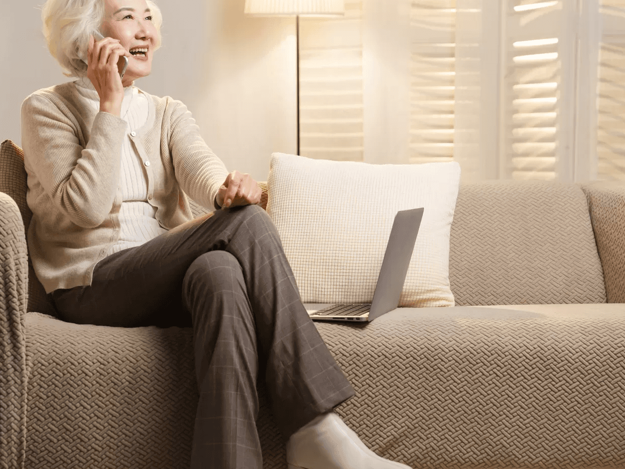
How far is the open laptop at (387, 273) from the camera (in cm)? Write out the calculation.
Edges: (423, 207), (324, 320)
Actual span ≈ 28.1 cm
Span in the image = √((423 − 324)² + (320 − 207)²) = 150 px
Focal length ≈ 1870 px
Depth = focal length × actual span / span in the image = 1870 × 28.1 / 150 = 350.3 cm
